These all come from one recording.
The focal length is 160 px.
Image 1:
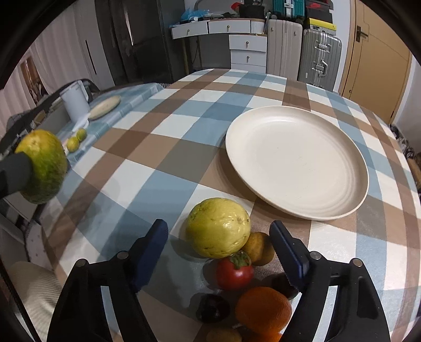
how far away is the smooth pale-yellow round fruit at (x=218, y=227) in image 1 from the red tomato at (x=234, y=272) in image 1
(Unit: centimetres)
Roughly 3.4 centimeters
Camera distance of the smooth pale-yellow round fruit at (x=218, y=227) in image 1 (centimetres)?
Roughly 10.1 centimeters
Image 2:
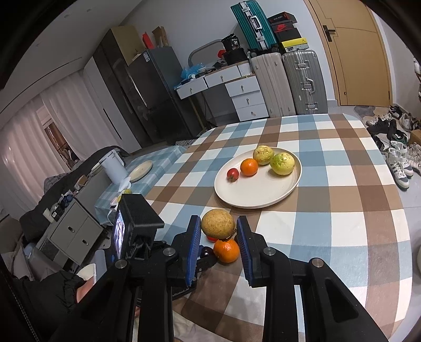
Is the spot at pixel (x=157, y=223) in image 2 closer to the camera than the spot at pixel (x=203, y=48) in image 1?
Yes
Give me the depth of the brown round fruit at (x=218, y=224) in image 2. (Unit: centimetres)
Roughly 11.8 centimeters
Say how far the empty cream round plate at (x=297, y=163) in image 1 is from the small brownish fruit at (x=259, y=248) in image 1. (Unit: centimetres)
Roughly 12.4 centimeters
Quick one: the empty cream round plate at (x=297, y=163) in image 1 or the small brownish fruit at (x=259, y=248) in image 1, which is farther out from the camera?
The empty cream round plate
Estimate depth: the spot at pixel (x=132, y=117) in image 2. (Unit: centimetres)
Roughly 253.5 centimeters
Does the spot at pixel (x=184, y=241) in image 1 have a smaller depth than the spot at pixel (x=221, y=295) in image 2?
Yes
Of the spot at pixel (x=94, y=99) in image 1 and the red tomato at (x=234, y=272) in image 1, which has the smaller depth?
The red tomato at (x=234, y=272) in image 1
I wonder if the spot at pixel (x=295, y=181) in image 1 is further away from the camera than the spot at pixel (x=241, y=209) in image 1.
Yes
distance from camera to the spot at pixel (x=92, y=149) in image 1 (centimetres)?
Roughly 25.6 centimeters
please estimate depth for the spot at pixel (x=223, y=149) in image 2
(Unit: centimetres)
Roughly 54.1 centimeters
